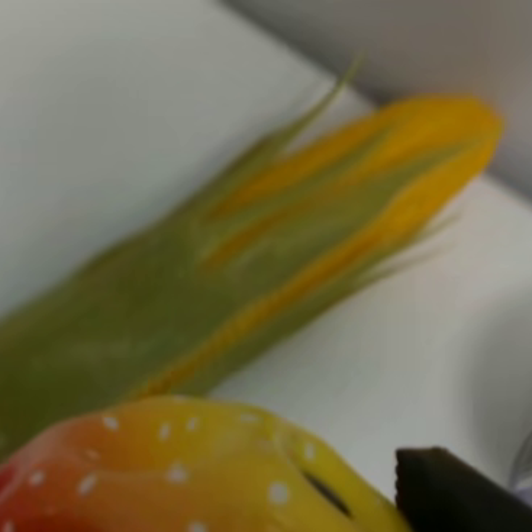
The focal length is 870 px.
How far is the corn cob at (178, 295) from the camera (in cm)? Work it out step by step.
Actual size ≈ 4.9 cm
Opposite edges: (136, 235), (232, 372)
Size in the image = √((232 − 136)² + (372 − 235)²) = 167 px
Distance from the camera = focal length × actual size / size in the image = 870 × 4.9 / 167 = 25.5 cm
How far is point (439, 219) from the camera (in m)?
0.27
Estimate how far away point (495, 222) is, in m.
0.28
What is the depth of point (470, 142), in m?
0.27
